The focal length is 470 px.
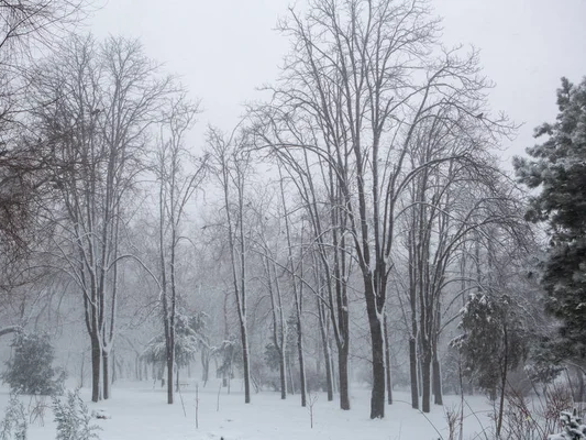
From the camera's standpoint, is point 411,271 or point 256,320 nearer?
point 411,271

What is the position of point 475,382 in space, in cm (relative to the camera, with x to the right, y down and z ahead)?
(782, 696, 2021)

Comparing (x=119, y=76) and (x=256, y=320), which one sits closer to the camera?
(x=119, y=76)

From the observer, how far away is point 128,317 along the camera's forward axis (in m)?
35.9

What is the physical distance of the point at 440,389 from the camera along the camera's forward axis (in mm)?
21965

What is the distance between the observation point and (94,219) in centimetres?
1597

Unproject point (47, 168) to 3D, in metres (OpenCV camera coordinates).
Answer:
(-2.89, -0.60, 5.40)

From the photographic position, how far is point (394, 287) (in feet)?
102

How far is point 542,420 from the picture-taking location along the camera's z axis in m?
10.7

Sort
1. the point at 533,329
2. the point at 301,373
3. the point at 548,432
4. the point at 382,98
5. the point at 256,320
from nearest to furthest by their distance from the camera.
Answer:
the point at 548,432
the point at 382,98
the point at 533,329
the point at 301,373
the point at 256,320

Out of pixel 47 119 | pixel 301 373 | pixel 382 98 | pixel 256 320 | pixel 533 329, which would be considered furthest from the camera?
pixel 256 320

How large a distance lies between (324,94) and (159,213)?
8.71m

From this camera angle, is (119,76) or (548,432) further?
(119,76)

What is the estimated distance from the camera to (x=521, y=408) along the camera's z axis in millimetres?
4191

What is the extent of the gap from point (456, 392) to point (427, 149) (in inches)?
937

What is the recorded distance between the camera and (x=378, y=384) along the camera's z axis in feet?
37.9

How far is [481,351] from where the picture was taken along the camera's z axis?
16.7 m

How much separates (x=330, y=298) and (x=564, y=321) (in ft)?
21.1

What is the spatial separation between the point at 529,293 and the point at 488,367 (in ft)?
22.6

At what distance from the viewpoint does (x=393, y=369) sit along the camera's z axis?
39110 mm

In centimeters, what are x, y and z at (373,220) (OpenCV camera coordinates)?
(213, 1, 1244)

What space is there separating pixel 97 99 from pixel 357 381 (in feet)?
152

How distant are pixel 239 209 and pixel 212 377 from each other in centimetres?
4063
